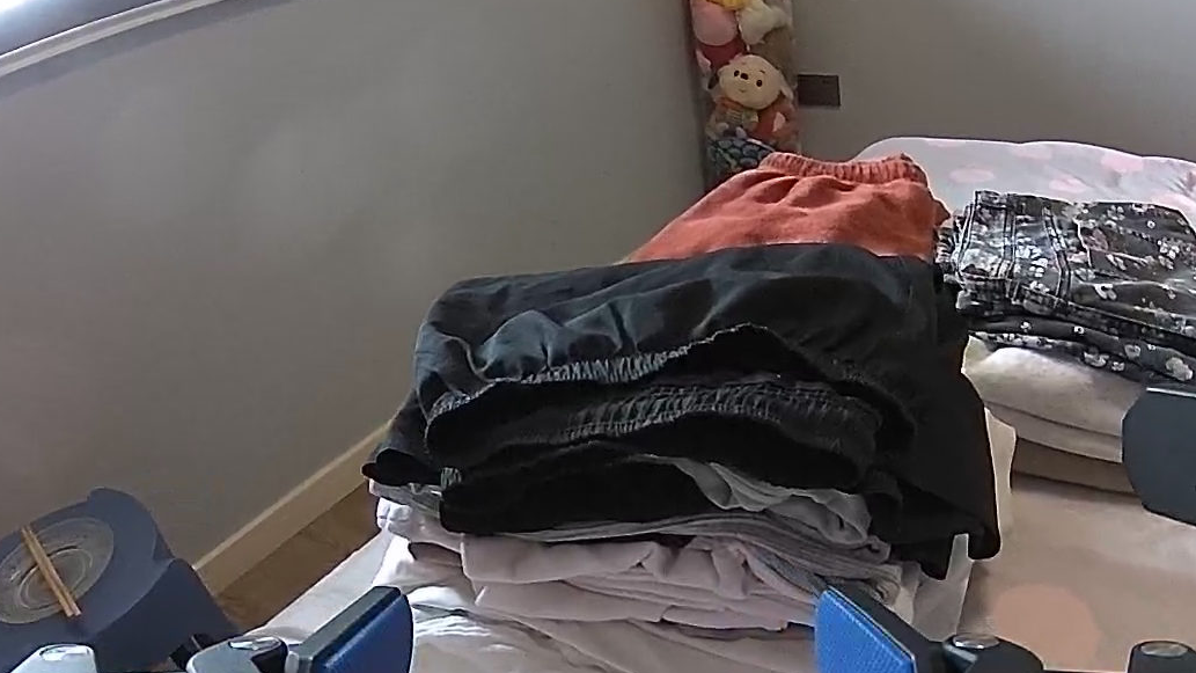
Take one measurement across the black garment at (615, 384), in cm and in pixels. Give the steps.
Real size ≈ 28.3 cm
Opposite edges: (414, 366), (983, 419)
Apparent size = √((983 − 414)² + (419 − 366)²) = 571 px
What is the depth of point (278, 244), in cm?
131.7
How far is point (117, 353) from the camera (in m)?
1.124
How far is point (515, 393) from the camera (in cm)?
37.4
